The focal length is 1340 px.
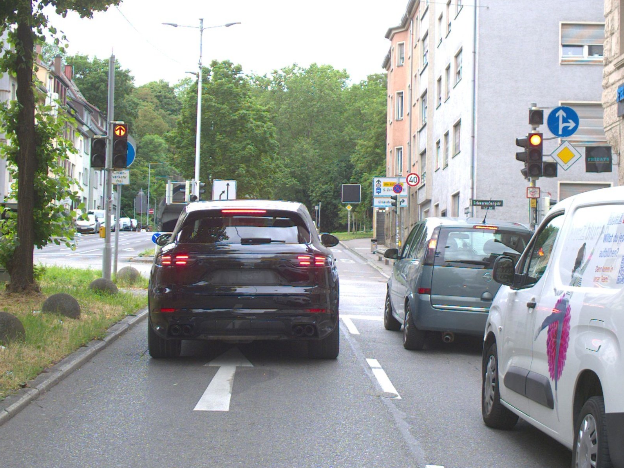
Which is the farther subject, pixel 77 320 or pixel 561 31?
pixel 561 31

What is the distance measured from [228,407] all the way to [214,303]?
2.55 meters

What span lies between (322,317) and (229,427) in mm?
3645

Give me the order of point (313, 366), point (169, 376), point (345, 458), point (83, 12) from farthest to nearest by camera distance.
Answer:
point (83, 12), point (313, 366), point (169, 376), point (345, 458)

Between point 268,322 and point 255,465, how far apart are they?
4.80 metres

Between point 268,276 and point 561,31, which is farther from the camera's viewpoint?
point 561,31

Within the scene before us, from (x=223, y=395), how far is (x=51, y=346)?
2673 millimetres

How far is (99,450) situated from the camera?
8.62 meters

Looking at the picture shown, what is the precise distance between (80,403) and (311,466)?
2.93 m

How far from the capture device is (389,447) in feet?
29.3

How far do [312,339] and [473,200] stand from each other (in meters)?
35.8

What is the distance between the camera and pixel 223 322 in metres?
13.1

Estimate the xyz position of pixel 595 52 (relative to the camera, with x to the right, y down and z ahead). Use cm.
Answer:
(959, -610, 4550)

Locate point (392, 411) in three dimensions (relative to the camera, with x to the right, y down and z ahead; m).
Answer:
(0.64, 1.39, 10.64)

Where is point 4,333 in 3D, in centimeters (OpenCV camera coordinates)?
(-302, 98, 1315)

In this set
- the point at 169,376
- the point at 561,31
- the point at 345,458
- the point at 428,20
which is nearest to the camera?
the point at 345,458

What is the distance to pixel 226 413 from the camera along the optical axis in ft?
34.0

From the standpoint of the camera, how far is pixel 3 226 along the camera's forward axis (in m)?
21.4

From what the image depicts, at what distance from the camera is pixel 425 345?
1552 centimetres

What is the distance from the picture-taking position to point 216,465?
8253mm

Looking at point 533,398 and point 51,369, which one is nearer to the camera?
point 533,398

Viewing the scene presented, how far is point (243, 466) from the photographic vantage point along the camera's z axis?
26.8 feet

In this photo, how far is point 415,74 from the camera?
242 ft
